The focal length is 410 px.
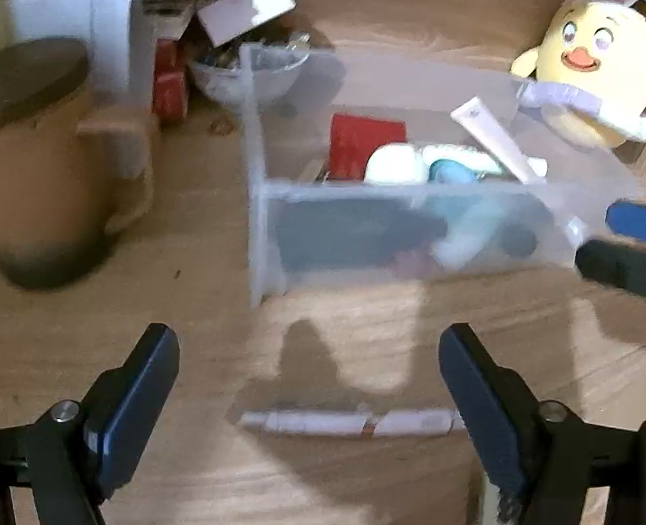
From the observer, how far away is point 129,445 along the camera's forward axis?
0.07 meters

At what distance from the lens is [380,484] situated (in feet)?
0.51

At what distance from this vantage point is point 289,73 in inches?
10.61

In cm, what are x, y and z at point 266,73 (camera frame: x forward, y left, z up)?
(26.6, 4.0, 13.5)

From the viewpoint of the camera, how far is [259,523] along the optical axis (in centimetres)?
13.8

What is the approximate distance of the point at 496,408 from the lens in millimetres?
79

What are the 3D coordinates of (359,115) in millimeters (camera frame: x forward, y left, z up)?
(287, -28, 109)

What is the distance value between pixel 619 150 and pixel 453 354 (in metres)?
0.48

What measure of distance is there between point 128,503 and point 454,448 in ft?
0.48

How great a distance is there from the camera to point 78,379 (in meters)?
0.16

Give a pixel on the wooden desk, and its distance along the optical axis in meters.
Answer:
[343, 489], 0.152 meters

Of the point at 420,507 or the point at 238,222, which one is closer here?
the point at 420,507

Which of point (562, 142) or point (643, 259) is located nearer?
point (643, 259)

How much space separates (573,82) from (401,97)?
20.6cm

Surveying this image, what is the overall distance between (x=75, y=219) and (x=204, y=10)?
192 millimetres

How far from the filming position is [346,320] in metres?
0.21

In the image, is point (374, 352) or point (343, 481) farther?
point (374, 352)

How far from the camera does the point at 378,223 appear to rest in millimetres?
181
